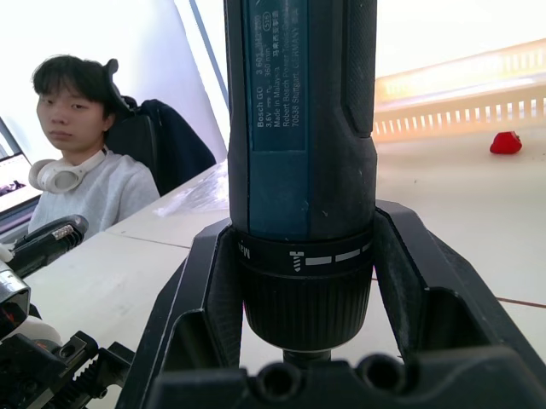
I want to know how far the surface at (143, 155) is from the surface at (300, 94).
36 inches.
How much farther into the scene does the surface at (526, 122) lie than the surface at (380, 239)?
10 inches.
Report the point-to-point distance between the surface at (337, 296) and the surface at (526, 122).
14 inches.
